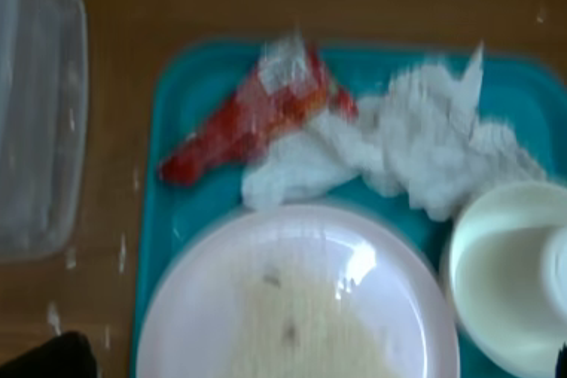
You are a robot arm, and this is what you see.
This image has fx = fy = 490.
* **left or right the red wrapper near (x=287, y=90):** Left
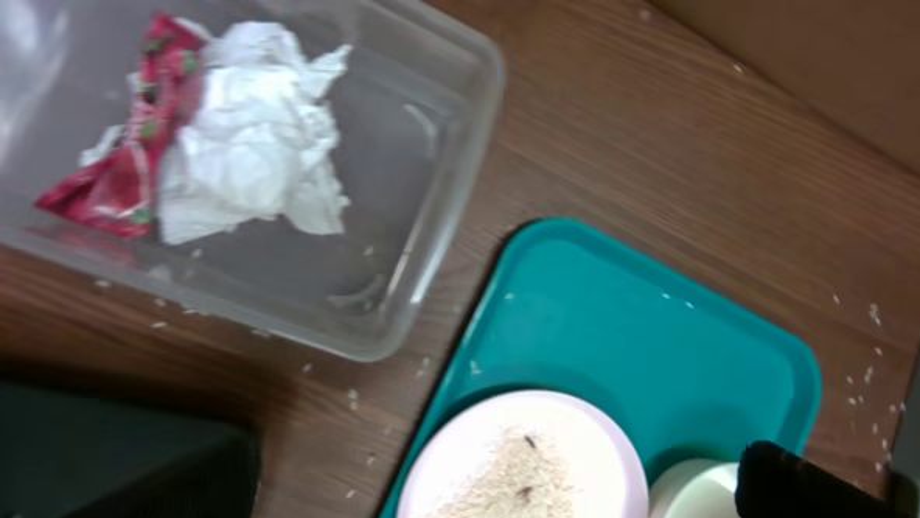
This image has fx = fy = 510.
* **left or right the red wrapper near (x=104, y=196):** Left
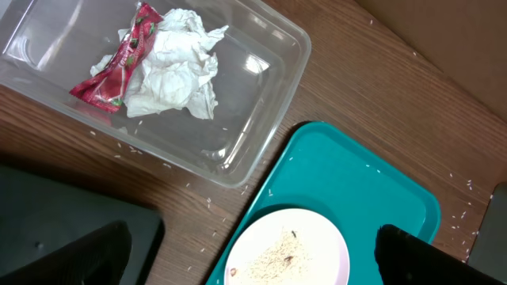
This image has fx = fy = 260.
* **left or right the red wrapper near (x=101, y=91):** Left
